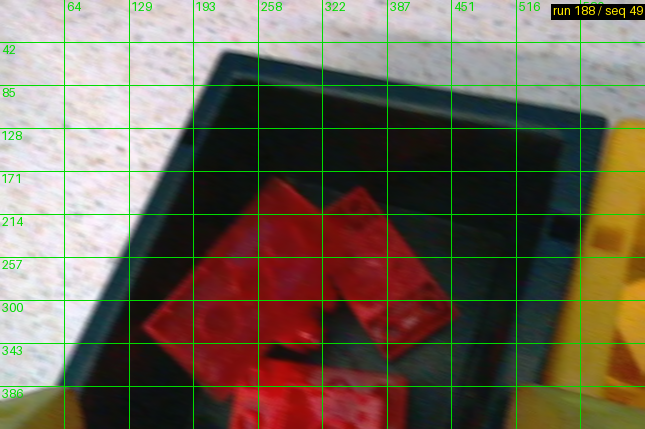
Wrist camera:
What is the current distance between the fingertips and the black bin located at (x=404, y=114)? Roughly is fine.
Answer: roughly 9 cm
